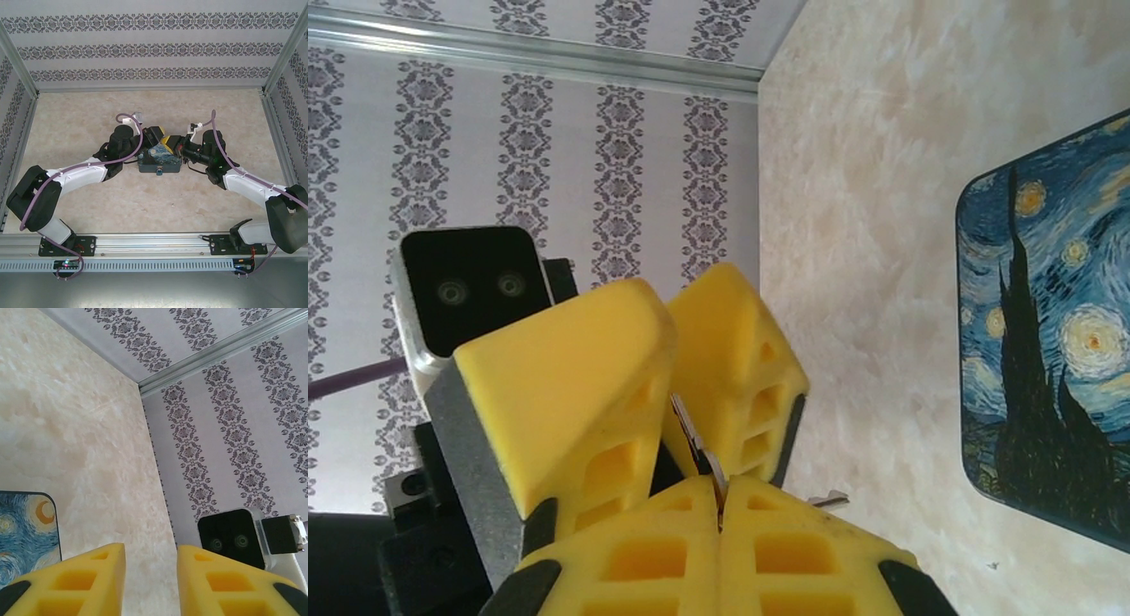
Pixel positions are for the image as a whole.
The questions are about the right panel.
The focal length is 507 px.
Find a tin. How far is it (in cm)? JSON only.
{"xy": [1053, 358], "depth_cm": 16.8}
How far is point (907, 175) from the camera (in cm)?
37.9
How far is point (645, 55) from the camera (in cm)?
74.7
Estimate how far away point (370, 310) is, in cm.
66.1
